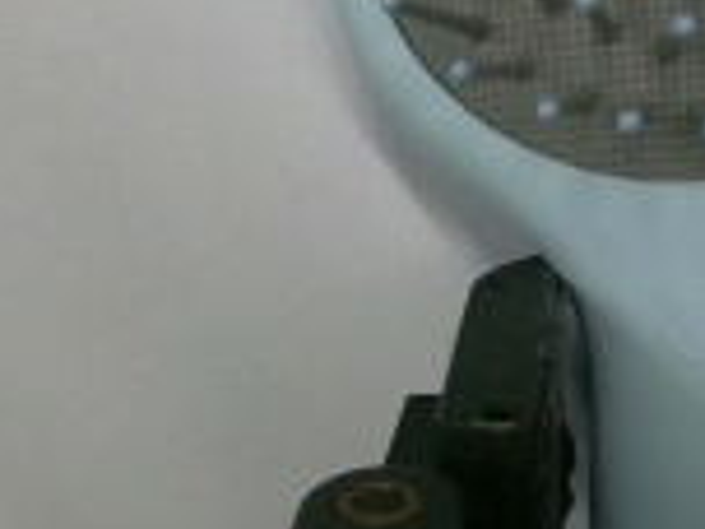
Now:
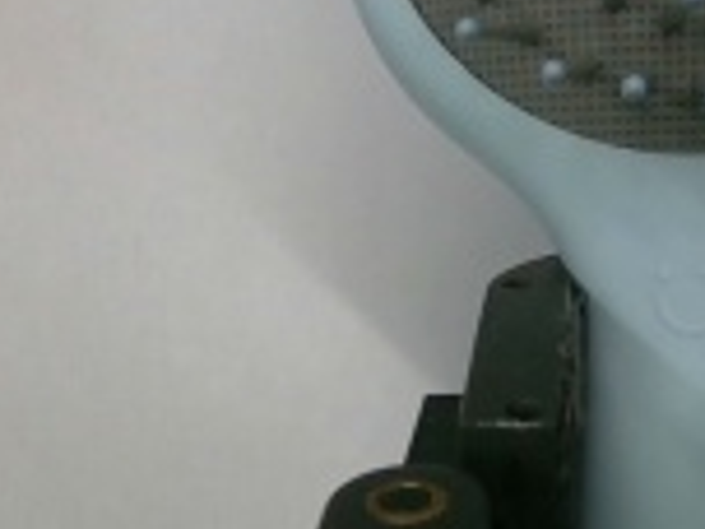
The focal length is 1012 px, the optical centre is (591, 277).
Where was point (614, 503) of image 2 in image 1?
moved
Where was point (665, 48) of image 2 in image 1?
moved
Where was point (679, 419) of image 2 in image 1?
moved
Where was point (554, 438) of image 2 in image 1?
on the gripper
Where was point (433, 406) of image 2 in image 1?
on the gripper
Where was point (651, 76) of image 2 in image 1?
moved
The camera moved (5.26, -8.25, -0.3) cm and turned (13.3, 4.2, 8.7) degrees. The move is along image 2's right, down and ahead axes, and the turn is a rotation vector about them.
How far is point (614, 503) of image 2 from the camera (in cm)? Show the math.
In image 1: it moved, so can't triangulate
Depth by eye ≈ 9.0 cm
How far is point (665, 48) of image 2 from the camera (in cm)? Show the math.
In image 1: it moved, so can't triangulate
Depth by eye ≈ 9.1 cm
